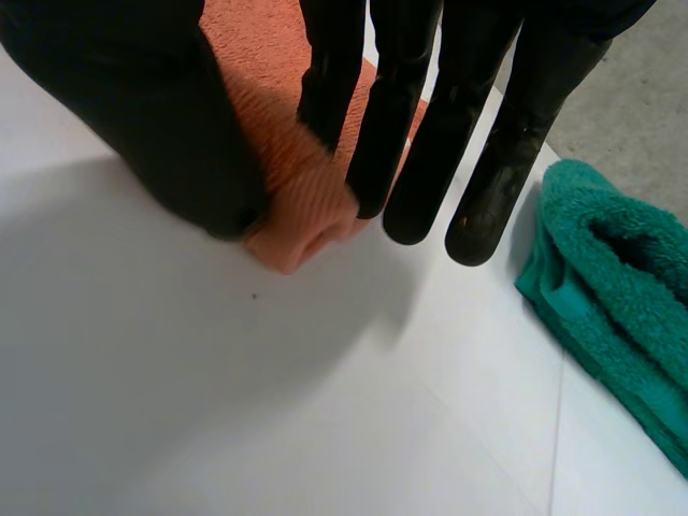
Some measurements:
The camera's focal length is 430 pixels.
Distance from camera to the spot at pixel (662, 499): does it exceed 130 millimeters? yep
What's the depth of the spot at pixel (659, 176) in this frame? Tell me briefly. The depth at the spot at pixel (659, 176) is 539 millimeters.
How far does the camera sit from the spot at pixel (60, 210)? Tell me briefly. The depth of the spot at pixel (60, 210) is 100 millimeters.
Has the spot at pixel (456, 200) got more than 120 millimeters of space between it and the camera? yep
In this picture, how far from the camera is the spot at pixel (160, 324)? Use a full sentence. The camera is separated from the spot at pixel (160, 324) by 100 millimeters.
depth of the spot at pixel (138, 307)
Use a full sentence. The estimated depth of the spot at pixel (138, 307) from the camera is 99 millimeters.
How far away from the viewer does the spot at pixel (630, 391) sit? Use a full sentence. The camera is separated from the spot at pixel (630, 391) by 219 millimeters.
